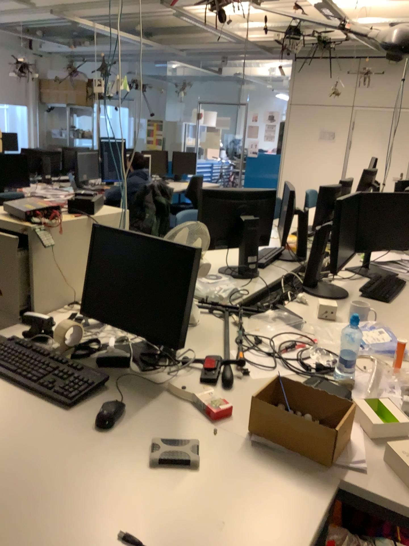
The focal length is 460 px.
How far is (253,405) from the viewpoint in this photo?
124 cm

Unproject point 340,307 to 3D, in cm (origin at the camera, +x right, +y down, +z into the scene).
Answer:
(68, 20, 225)

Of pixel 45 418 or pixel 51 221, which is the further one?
pixel 51 221

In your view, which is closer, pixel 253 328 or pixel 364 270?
pixel 253 328

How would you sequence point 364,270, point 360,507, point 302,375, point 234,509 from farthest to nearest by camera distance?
point 364,270 > point 302,375 > point 360,507 > point 234,509

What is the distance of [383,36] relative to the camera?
238 cm

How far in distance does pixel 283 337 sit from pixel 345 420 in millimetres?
668

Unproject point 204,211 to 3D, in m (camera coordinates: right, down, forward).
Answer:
(0.00, -0.32, 2.60)

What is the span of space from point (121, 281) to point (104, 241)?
0.16 metres

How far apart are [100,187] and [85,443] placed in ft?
4.47

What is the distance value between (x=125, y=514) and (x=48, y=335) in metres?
0.88

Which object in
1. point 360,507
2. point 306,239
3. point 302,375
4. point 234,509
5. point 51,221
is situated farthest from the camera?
point 306,239

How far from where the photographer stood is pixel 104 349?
1.62m

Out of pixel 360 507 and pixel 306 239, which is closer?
pixel 360 507

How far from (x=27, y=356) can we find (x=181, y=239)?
68 cm

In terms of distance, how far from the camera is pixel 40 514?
0.93 meters

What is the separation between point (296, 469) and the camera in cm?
112

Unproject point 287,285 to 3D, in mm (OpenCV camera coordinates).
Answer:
(464, 104, 2523)

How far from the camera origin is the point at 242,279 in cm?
245

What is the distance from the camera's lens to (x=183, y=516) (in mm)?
954

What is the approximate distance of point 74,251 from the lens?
2.03 meters

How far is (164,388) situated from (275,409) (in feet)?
1.26

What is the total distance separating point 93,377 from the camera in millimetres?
1425
